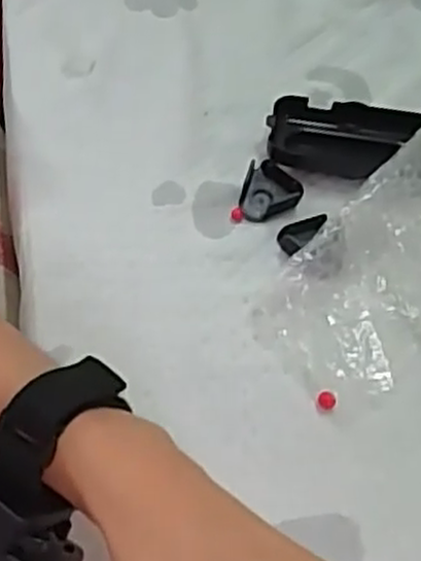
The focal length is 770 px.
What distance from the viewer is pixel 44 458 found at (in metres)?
0.288

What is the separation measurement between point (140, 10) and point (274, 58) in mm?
114

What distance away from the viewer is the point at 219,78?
1.769ft

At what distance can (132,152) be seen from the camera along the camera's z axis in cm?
49.7

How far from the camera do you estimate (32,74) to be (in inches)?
20.89

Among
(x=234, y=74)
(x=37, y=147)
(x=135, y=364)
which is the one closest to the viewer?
(x=135, y=364)

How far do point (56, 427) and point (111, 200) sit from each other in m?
0.214

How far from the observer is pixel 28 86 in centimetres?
52.3

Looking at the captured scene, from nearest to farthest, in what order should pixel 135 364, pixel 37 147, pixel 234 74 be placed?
pixel 135 364 < pixel 37 147 < pixel 234 74

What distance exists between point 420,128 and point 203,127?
5.51 inches

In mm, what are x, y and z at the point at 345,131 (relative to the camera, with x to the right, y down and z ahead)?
(90, -101, 517)

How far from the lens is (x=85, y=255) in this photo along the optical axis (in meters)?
0.450

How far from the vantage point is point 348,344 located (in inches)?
16.82

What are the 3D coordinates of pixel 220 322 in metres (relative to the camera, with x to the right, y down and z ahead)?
(0.005, 0.023, 0.431)

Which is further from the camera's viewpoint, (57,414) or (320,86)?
(320,86)

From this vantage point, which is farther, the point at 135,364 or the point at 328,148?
the point at 328,148

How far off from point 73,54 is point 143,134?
0.092 m

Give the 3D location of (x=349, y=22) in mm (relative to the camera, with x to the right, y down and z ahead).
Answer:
(109, -203, 596)

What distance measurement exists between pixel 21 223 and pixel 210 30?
23.0 centimetres

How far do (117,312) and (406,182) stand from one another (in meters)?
0.181

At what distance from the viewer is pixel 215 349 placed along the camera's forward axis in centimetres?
42.3

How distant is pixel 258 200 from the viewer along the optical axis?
484 millimetres

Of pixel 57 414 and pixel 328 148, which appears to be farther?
pixel 328 148
